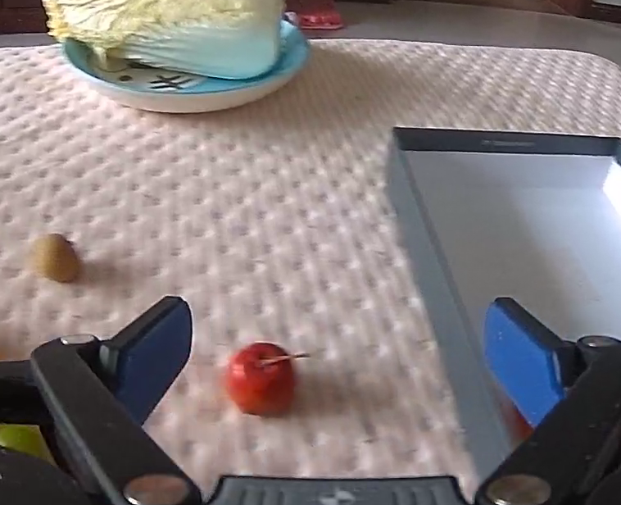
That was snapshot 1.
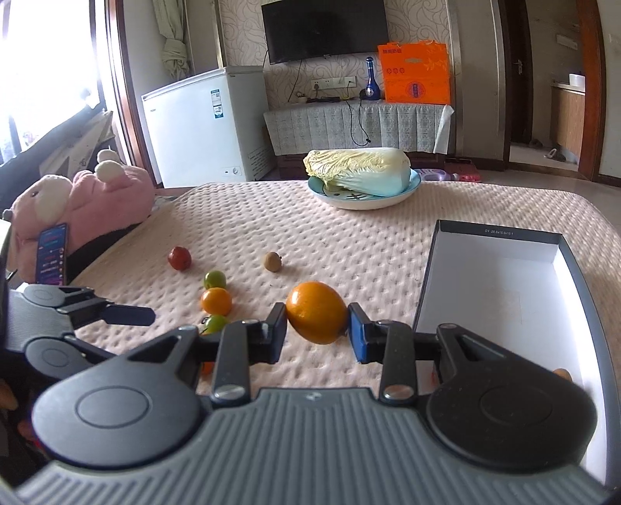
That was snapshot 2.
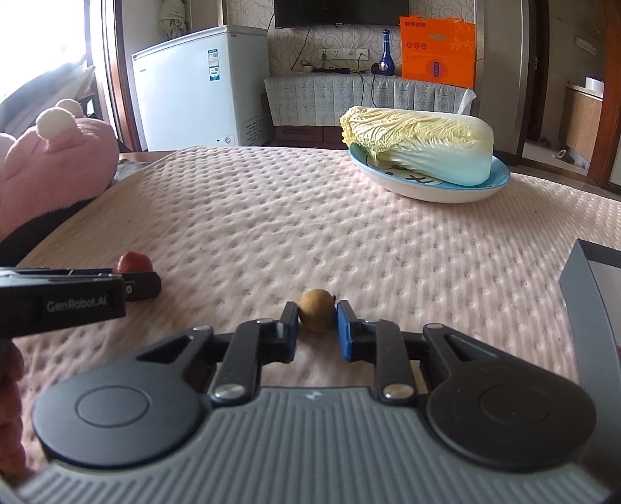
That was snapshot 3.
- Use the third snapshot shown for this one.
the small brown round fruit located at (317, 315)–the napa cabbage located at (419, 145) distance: 9.4 inches
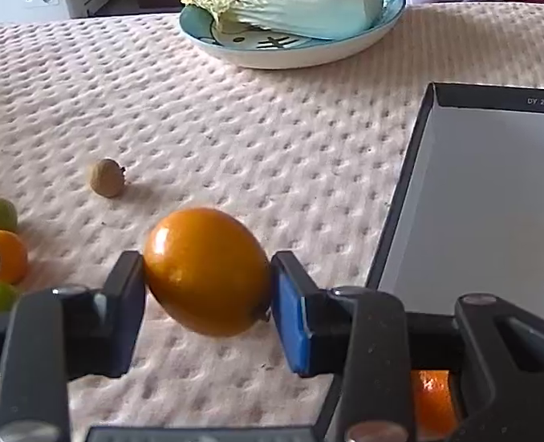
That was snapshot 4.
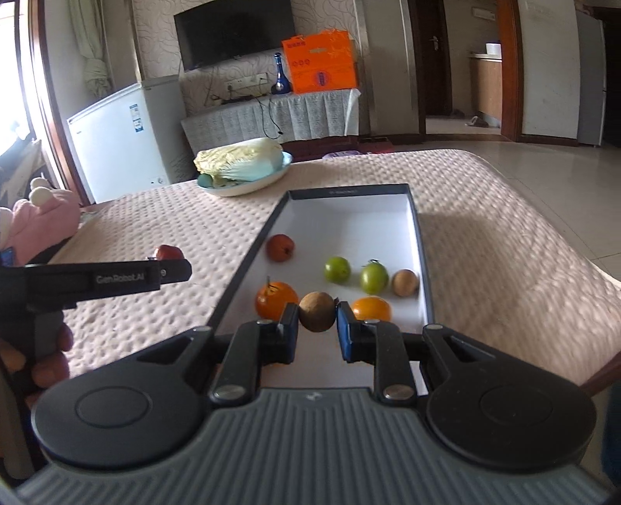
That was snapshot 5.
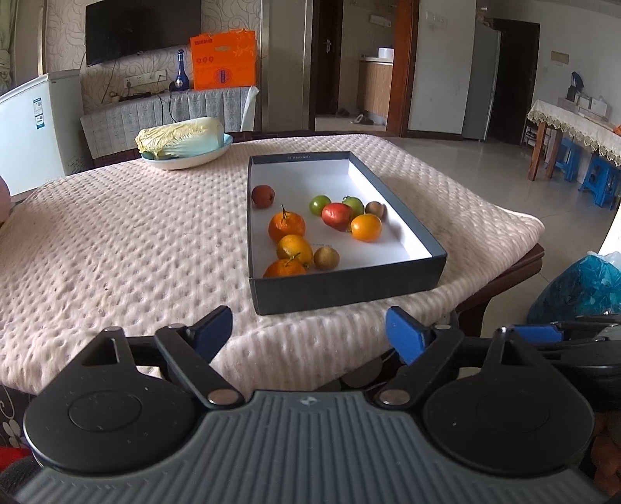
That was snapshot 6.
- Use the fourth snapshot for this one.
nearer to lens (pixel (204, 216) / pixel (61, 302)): pixel (61, 302)
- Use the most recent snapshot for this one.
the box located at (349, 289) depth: 9.1 inches
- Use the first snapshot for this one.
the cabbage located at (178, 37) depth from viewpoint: 16.9 inches
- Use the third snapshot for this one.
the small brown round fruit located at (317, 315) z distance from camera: 5.1 inches
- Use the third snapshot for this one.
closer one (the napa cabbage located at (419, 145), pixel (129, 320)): pixel (129, 320)
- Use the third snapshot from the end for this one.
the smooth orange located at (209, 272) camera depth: 5.2 inches
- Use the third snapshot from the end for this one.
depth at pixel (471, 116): 13.5 inches
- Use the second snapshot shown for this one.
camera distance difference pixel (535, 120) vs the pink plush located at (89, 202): 76.4 inches
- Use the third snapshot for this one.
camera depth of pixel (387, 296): 7.2 inches
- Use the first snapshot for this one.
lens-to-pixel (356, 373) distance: 10.7 inches
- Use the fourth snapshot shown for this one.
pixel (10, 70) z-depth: 20.9 inches
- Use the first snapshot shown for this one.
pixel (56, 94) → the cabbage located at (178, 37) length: 4.2 inches
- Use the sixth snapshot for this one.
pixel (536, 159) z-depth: 73.8 inches
